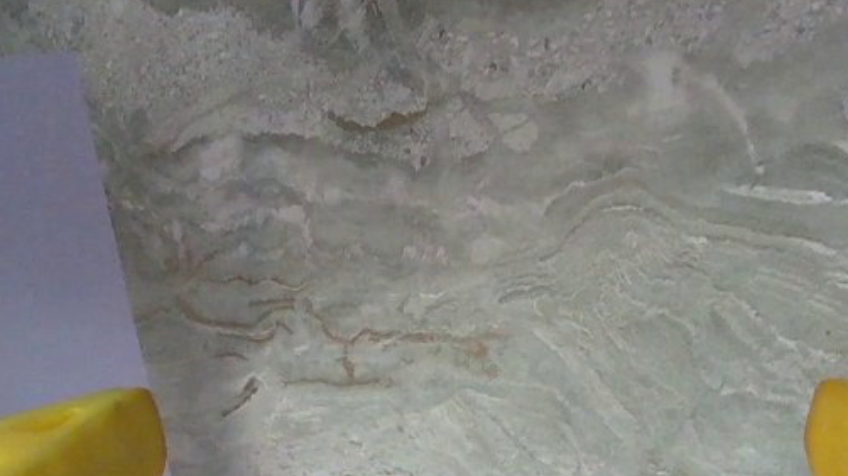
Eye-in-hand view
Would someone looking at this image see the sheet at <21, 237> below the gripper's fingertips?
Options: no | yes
no
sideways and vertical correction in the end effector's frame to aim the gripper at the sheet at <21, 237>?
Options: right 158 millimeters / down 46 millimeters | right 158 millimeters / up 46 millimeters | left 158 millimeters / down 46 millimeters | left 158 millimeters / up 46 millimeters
left 158 millimeters / down 46 millimeters
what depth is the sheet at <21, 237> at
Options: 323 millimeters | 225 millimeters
225 millimeters
